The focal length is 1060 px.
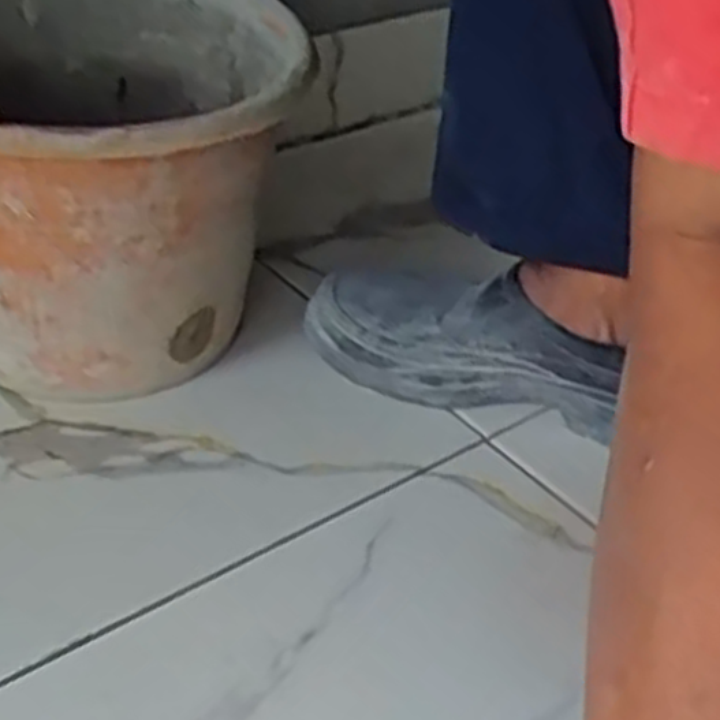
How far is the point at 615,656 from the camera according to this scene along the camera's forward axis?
285 mm

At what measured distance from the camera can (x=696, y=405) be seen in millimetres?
282

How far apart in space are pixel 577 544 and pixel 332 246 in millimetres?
344

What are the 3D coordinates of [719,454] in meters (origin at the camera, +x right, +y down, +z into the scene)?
(0.096, 0.025, 0.276)

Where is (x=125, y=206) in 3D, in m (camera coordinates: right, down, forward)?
(-0.121, -0.077, 0.580)

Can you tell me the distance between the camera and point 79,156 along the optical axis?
546 mm

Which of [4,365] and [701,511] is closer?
[701,511]

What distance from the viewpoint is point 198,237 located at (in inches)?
24.90

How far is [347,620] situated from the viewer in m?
0.55

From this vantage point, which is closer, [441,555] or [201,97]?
[441,555]

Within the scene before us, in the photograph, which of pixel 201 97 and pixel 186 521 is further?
pixel 201 97

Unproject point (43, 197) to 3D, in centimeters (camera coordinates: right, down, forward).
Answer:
(-16.0, -8.0, 57.0)

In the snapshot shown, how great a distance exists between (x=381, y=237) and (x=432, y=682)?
0.44 meters

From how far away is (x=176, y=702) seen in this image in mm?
501

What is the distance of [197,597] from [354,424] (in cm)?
23.6

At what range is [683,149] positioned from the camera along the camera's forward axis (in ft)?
0.93

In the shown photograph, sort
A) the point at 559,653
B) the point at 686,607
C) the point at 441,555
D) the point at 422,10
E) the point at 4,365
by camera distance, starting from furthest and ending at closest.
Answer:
the point at 422,10 > the point at 4,365 > the point at 441,555 > the point at 559,653 > the point at 686,607

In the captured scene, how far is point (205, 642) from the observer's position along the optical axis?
533mm

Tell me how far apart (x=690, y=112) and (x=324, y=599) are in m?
0.36

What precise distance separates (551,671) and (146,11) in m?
0.50

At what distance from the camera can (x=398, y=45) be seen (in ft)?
3.25

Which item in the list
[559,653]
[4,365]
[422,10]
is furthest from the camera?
[422,10]

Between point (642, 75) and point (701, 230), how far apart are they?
44 millimetres
